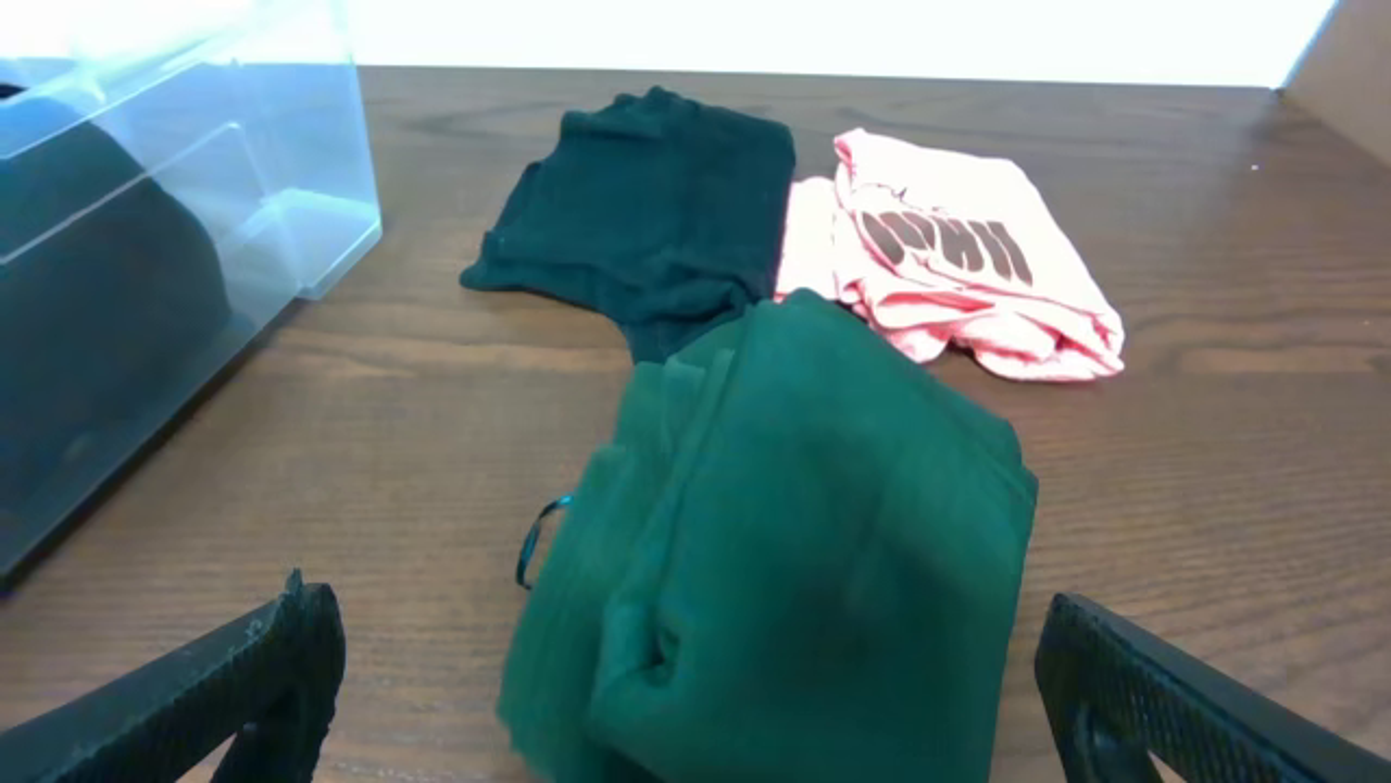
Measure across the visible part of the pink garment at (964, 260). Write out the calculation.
Actual size ≈ 15.5 cm
Edges: (787, 224), (1095, 287)
Apparent size = √((1095 − 787)² + (287 − 224)²) = 314 px
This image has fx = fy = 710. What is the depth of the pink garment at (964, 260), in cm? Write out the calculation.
Distance from the camera = focal length × actual size ÷ apparent size = 710 × 15.5 ÷ 314 = 35.0 cm
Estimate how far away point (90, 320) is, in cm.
22.0
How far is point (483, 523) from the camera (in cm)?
26.2
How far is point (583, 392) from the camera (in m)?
0.311
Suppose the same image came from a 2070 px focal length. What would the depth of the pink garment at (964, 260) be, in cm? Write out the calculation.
Distance from the camera = focal length × actual size ÷ apparent size = 2070 × 15.5 ÷ 314 = 102.2 cm
